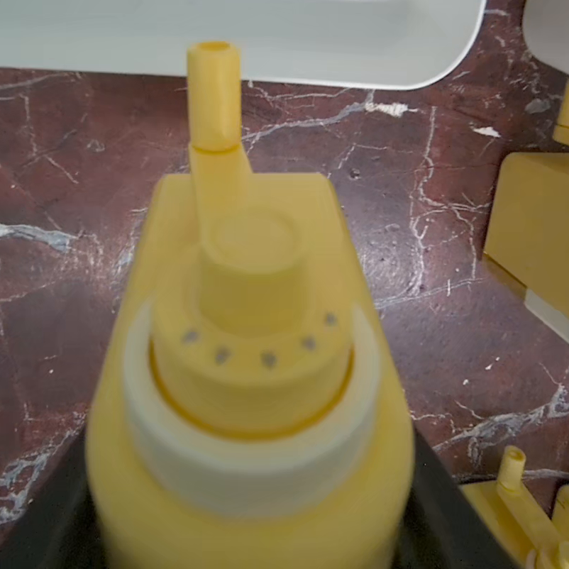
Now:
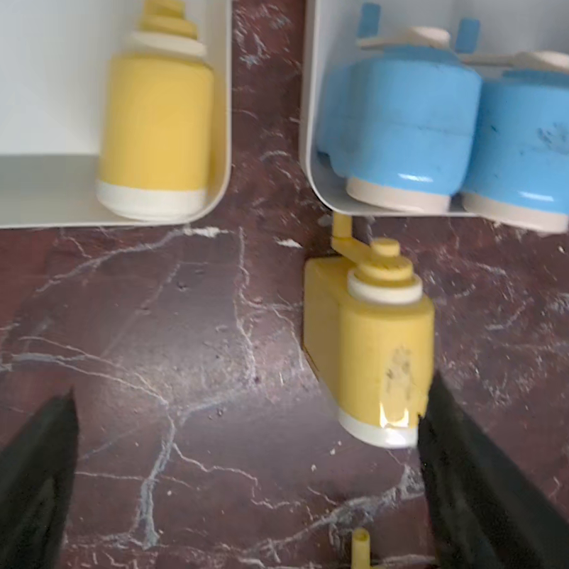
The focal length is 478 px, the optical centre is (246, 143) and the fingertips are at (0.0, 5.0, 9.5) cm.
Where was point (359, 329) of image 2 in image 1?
out of view
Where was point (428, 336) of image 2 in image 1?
out of view
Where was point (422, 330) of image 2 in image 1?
out of view
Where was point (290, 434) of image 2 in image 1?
[447, 347]
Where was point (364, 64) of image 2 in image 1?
out of view
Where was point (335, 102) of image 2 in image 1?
out of view
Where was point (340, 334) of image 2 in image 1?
out of view
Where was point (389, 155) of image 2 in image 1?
out of view
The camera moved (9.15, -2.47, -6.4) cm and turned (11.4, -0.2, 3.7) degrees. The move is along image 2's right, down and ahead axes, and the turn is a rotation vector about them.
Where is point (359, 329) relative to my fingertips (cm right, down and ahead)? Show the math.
Match in image 1: out of view, so can't triangulate
Depth ≈ 21.9 cm
Right of the camera ≈ 5.2 cm
Down from the camera ≈ 8.0 cm
From the fingertips = (right, down, depth) − fingertips = (5.2, 8.0, 21.9) − (0.0, 5.0, 9.5) = (5.2, 3.0, 12.4) cm
Between the fingers? no
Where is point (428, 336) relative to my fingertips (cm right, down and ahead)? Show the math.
Match in image 1: out of view, so can't triangulate
Depth ≈ 22.0 cm
Right of the camera ≈ 8.4 cm
Down from the camera ≈ 8.3 cm
From the fingertips = (right, down, depth) − fingertips = (8.4, 8.3, 22.0) − (0.0, 5.0, 9.5) = (8.4, 3.3, 12.5) cm
Between the fingers? no
